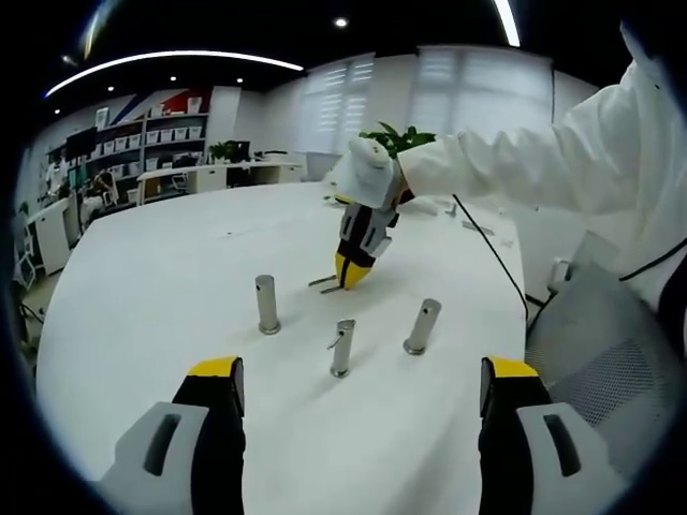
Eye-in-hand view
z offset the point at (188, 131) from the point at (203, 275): 3.1 m.
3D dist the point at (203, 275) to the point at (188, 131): 5.5 m.
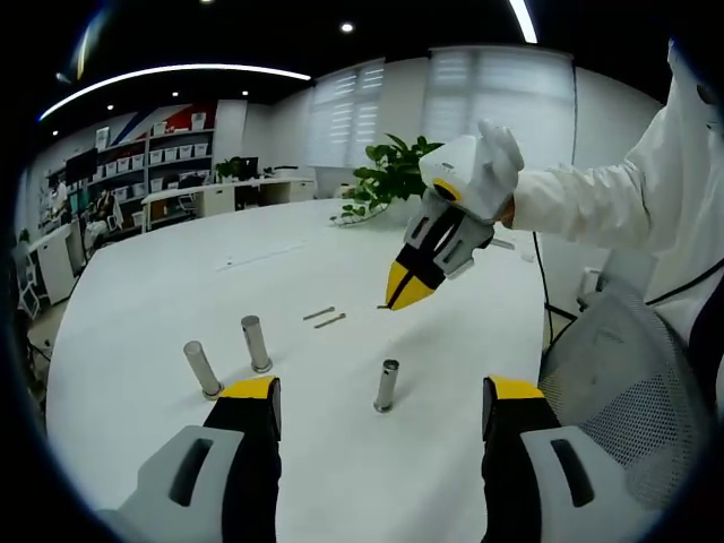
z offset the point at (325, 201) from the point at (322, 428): 1.1 m.
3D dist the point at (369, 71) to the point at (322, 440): 4.1 m.
